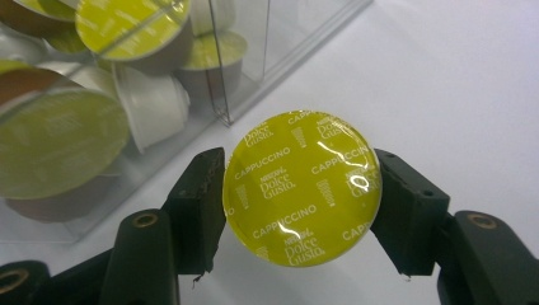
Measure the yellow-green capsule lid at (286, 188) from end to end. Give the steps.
Actual size: about 4.3 cm
Edges: (224, 188), (380, 188)
Apparent size = 380 - 224 = 156 px
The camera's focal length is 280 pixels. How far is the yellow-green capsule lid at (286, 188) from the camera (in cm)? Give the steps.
Distance = focal length * actual size / apparent size = 280 * 4.3 / 156 = 7.7 cm
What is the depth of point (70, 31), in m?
0.160
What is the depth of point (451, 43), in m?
0.240
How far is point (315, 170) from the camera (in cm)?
7.4
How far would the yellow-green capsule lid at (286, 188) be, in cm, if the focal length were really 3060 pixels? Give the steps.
Distance = focal length * actual size / apparent size = 3060 * 4.3 / 156 = 84.3 cm
